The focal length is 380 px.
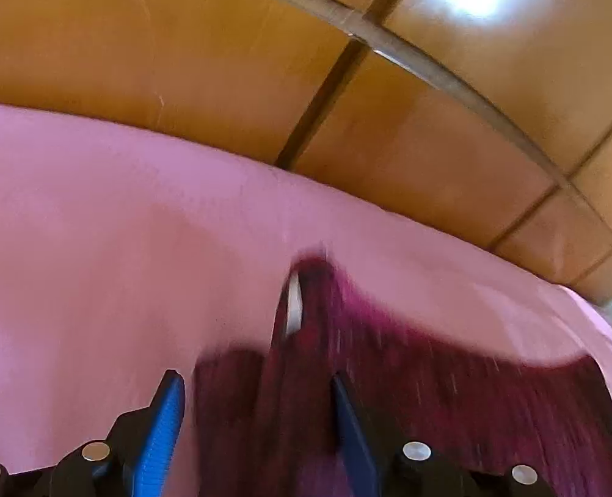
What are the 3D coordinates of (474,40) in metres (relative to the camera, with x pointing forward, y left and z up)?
(0.307, -0.173, 0.209)

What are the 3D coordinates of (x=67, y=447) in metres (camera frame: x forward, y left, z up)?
(0.111, 0.093, -0.078)

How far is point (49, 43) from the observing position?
0.775ft

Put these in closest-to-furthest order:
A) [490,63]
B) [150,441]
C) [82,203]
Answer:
[150,441] → [82,203] → [490,63]

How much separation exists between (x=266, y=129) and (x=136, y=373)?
0.900 feet

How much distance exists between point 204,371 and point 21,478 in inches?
4.37

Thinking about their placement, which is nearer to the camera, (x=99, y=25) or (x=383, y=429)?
(x=383, y=429)

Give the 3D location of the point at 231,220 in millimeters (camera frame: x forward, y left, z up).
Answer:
(262, 52, 20)

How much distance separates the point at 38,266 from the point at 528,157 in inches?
20.97

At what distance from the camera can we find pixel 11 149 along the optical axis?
0.198 metres

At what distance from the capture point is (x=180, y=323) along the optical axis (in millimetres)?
181

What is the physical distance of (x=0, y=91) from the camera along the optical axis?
0.810ft

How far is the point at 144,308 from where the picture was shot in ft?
0.576

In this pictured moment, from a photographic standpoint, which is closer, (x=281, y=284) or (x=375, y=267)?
(x=281, y=284)

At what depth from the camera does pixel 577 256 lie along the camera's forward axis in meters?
0.640

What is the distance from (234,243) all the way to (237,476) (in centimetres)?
15.1

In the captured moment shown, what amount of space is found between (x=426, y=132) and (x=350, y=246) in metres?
0.172

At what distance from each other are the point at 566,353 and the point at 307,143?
0.454 metres

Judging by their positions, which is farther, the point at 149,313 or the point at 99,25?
the point at 99,25

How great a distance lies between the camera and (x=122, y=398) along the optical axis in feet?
0.454

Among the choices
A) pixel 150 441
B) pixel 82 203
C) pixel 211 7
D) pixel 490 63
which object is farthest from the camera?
pixel 490 63

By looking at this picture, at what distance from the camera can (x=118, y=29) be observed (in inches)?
9.83

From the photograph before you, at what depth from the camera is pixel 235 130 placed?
35.2 cm
